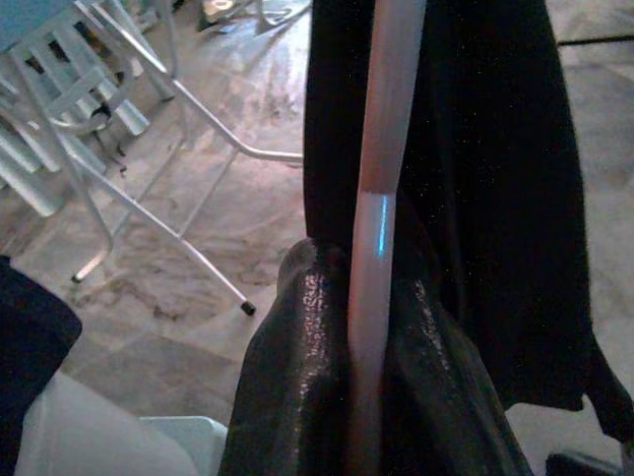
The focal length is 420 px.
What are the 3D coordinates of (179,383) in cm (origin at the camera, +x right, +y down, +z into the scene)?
(-30.7, 32.4, 91.5)

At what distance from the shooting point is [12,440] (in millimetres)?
255

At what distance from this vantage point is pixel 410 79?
0.061 metres

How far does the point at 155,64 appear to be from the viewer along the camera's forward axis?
1005 millimetres

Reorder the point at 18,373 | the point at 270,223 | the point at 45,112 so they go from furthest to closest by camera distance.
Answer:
the point at 270,223, the point at 45,112, the point at 18,373

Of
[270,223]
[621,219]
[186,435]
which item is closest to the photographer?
[186,435]

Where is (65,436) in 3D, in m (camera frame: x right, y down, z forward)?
(-0.168, 0.133, 0.274)

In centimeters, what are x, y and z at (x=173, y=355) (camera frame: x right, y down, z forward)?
(-33.7, 27.4, 96.2)

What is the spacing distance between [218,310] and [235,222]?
10.86 inches

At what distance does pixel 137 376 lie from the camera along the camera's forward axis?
95.4cm

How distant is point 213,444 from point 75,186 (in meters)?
0.624

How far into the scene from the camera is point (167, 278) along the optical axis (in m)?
1.110

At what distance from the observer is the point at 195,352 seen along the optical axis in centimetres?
95.0

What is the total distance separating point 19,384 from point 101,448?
0.082 m

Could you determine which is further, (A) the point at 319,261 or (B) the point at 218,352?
(B) the point at 218,352

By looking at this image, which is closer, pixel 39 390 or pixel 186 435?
pixel 39 390

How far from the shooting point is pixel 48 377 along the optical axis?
0.929 feet

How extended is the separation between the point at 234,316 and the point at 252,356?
946 mm

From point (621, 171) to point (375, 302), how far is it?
112.4 cm

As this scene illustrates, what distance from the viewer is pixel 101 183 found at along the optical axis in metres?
0.902

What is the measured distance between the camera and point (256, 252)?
3.534 feet

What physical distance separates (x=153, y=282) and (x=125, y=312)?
0.341 ft
